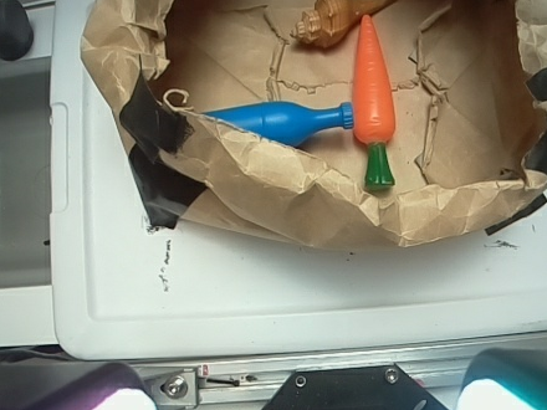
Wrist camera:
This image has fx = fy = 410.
Question: Give me the depth of pixel [315, 293]. No need to be exact.
Answer: 267 millimetres.

Question: Give me the depth of the white plastic lid at [326, 298]. No need to be exact.
Answer: 267 millimetres.

Question: Give me the depth of pixel [394, 400]. No need to be exact.
Answer: 232 millimetres.

Question: Give me the depth of pixel [137, 193]. No need to be exact.
Answer: 284 millimetres.

Question: Give me the depth of pixel [298, 273]. No need to be exact.
Answer: 270 millimetres.

Question: Give me the depth of pixel [453, 196]. No need to be exact.
Answer: 172 millimetres.

Question: Report the depth value at pixel [215, 107]. No need to be exact.
Answer: 289 millimetres.

Question: Work out how far pixel [545, 159] is from the camera's viewpoint. No need to be exact.
Answer: 168 millimetres.

